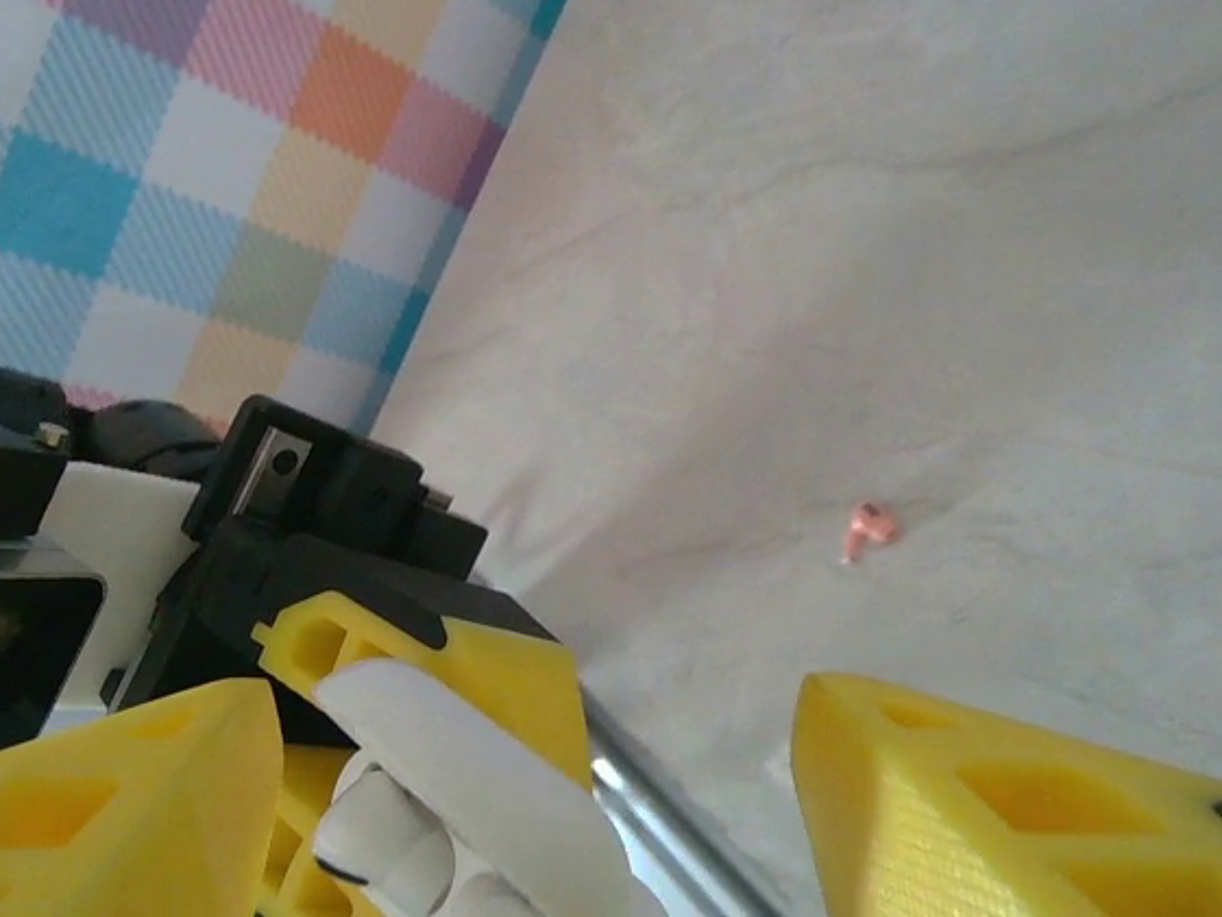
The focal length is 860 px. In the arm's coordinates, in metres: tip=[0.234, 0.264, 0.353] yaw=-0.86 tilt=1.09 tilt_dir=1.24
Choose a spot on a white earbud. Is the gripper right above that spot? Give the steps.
White earbud: pixel (382, 841)
Where the gripper would land: (1183, 749)
Gap right in the picture ≈ -0.043 m
Gap up in the picture ≈ -0.015 m
Picture right, in the arm's axes = (cos(yaw), sin(yaw)) = (cos(-0.86), sin(-0.86)) = (0.652, -0.758)
Picture up, in the arm's axes = (-sin(yaw), cos(yaw)) = (0.758, 0.652)
Move = gap right × picture right + gap up × picture up = -0.043 × (0.652, -0.758) + (-0.015) × (0.758, 0.652) = (-0.039, 0.023) m
New position = tip + move = (0.234, 0.264) + (-0.039, 0.023) = (0.195, 0.287) m
Length of the move = √((-0.039)² + 0.023²) = 0.045 m
Lined up (within 0.02 m)? 0.045 ≥ 0.02, so no
